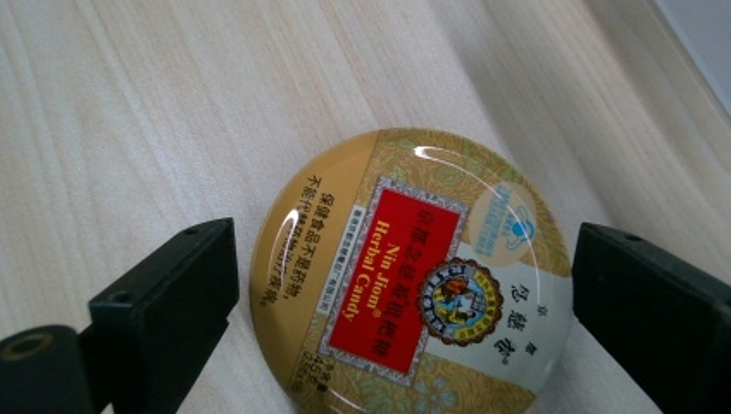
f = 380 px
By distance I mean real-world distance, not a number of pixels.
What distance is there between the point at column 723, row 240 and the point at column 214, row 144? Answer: approx 14.6 cm
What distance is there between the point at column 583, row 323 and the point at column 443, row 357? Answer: approx 3.2 cm
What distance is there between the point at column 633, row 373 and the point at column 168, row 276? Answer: approx 8.5 cm
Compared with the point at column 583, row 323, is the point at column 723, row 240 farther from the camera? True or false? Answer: True
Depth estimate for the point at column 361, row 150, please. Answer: Around 8.5 cm.
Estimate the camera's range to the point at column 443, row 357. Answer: I'd estimate 7.9 cm.
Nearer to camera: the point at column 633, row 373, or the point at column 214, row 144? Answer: The point at column 633, row 373 is nearer.
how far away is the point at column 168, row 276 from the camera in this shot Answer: 6.2 cm.
